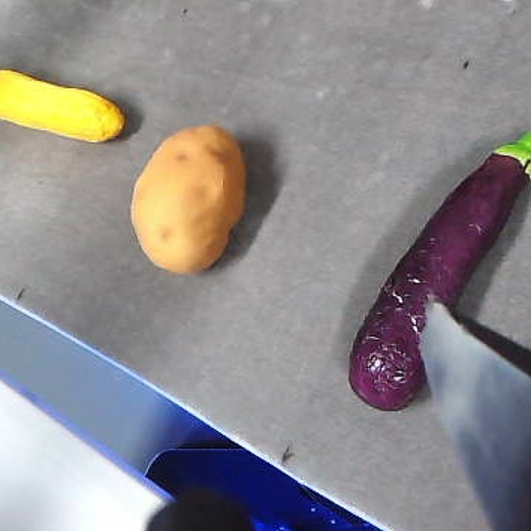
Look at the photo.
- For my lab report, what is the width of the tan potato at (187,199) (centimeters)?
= 6.4
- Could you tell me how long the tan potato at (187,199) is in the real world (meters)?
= 0.091
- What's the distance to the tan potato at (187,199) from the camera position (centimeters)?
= 38.4
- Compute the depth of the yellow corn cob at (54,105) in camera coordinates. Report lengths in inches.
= 19.3
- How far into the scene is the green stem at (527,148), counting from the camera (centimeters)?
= 34.9
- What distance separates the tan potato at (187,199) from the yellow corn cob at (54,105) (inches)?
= 6.3
